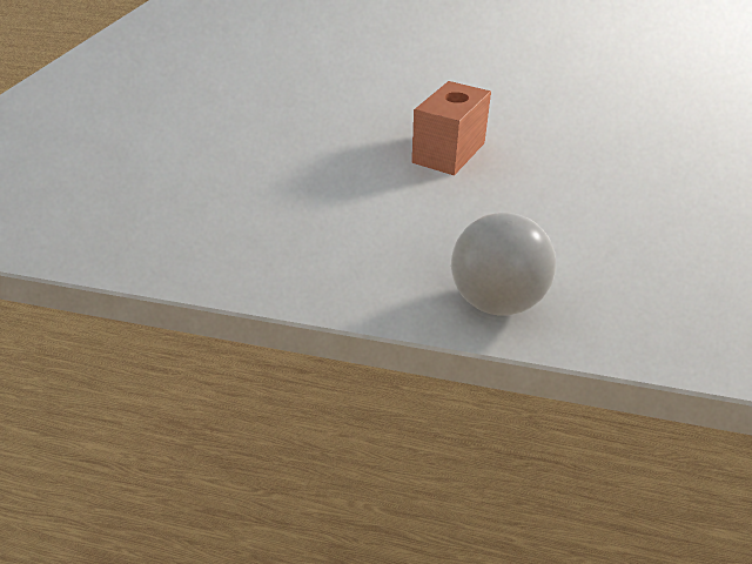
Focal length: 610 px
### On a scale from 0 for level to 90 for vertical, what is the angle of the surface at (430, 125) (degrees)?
about 90°

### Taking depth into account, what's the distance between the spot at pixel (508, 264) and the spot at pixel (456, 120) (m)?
about 0.186 m

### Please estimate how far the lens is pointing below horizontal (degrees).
about 42°

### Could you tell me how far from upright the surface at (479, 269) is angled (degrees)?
about 26°

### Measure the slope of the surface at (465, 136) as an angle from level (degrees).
about 90°

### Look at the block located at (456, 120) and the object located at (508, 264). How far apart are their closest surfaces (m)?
about 0.126 m

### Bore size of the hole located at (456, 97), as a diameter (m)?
about 0.021 m

